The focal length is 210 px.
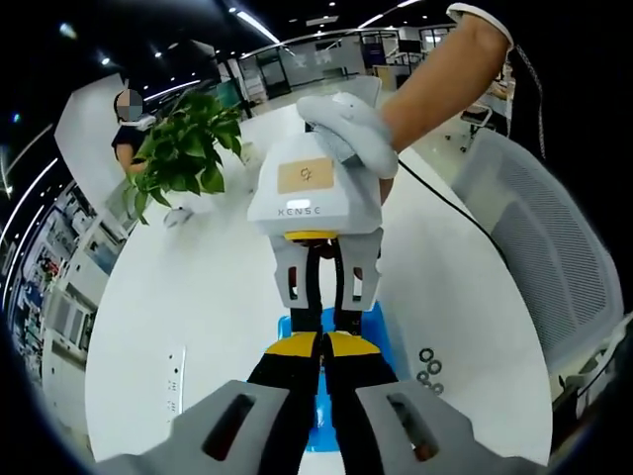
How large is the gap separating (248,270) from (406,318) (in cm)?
28.2

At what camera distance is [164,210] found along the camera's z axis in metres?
0.681

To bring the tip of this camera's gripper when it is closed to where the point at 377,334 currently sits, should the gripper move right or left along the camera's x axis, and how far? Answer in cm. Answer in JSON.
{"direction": "right", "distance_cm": 5.8}

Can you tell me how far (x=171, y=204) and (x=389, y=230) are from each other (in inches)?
24.06

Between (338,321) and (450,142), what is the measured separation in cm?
250.1

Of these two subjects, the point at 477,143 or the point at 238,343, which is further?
the point at 477,143

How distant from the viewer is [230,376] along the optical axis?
0.240m

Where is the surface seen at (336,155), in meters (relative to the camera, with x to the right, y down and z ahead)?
(0.007, -0.039, 0.093)

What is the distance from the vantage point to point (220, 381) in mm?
235

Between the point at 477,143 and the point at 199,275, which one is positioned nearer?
the point at 477,143

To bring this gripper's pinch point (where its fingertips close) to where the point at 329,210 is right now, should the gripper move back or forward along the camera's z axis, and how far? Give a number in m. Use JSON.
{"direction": "back", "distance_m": 0.029}

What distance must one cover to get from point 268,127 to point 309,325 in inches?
44.86

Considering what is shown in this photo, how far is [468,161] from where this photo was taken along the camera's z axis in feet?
1.100

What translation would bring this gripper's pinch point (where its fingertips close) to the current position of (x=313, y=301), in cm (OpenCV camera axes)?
(-1.0, -0.7, 5.0)

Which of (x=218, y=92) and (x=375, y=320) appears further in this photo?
(x=218, y=92)

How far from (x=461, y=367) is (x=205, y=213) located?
686mm

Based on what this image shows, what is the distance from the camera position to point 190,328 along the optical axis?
307 millimetres

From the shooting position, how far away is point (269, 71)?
440.9 cm

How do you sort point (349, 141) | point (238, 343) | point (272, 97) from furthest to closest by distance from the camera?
point (272, 97)
point (238, 343)
point (349, 141)

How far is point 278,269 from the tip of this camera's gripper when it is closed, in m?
0.071

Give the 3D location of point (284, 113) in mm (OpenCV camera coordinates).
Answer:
(-245, -832, 1197)

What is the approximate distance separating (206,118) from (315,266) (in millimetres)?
480

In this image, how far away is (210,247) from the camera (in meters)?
0.442

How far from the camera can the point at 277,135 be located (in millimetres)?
866

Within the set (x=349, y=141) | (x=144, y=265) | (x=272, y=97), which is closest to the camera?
(x=349, y=141)

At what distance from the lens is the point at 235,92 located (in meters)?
1.263

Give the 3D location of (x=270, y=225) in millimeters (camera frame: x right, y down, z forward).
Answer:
(-23, -6, 95)
